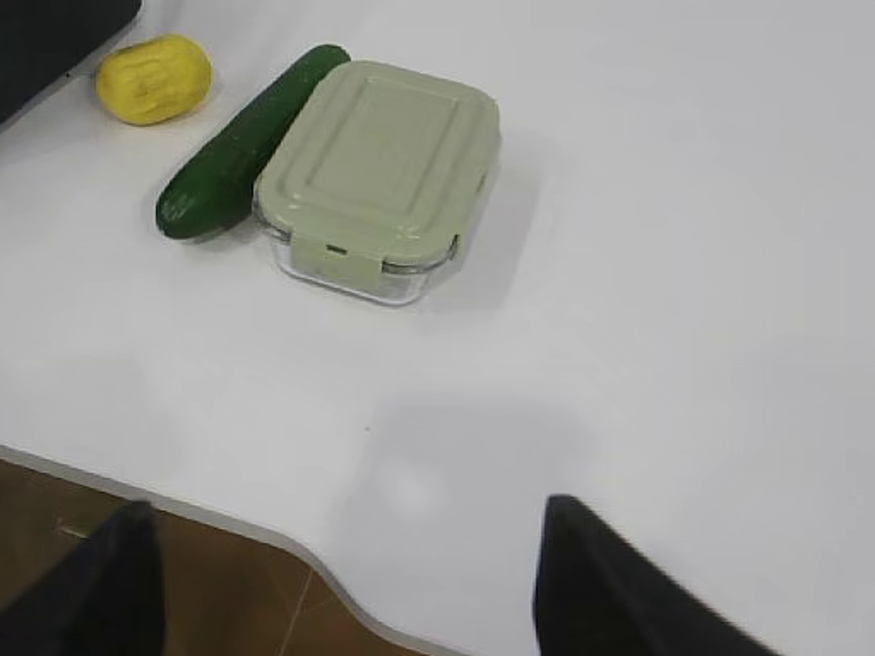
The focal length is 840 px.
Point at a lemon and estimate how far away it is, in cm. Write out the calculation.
Pixel: (151, 81)
Opposite edges: (99, 99), (210, 62)
Apparent size = √((210 - 99)² + (99 - 62)²) = 117 px
Physical size ≈ 6.9 cm
Depth = focal length × physical size / apparent size = 840 × 6.9 / 117 = 49.5 cm
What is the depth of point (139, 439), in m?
0.390
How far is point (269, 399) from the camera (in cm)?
40.5
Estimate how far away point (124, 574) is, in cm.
9.8
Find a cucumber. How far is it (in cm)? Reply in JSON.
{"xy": [208, 196], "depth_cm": 43.7}
